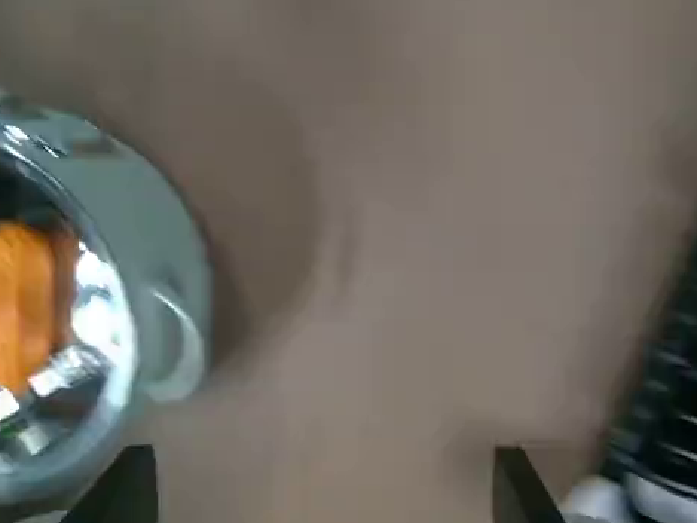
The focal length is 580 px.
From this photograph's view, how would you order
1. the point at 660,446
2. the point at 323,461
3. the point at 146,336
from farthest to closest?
the point at 323,461, the point at 660,446, the point at 146,336

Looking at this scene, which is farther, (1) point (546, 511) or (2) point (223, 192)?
(2) point (223, 192)

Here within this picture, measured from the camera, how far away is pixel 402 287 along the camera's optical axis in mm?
451

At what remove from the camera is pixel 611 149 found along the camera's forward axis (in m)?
0.40

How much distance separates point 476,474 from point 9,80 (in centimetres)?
49.9

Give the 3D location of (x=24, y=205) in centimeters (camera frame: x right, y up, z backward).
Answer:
(-23.9, 4.1, -42.7)

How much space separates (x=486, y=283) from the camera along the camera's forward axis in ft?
1.44

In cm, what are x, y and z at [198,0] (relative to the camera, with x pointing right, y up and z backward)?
(-11.3, 19.6, -42.9)

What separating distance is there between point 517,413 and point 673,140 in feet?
0.77

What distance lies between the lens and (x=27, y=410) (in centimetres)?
41.4

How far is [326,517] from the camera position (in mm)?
506

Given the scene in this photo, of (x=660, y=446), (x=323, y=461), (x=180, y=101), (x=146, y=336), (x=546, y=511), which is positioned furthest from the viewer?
(x=323, y=461)

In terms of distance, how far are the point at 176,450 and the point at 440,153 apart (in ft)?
1.13

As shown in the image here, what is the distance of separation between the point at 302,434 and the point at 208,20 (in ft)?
1.12

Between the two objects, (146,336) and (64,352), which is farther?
(64,352)

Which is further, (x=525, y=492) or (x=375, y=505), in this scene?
(x=375, y=505)

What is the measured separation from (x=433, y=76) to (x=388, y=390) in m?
0.25

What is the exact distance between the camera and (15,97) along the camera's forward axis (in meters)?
0.47

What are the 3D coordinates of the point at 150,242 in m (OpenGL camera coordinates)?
(-0.130, 0.012, -0.381)

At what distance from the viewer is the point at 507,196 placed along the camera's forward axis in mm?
423

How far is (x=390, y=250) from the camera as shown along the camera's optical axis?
0.45 metres

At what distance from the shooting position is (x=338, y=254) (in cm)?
45.4

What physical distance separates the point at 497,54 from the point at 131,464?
369mm
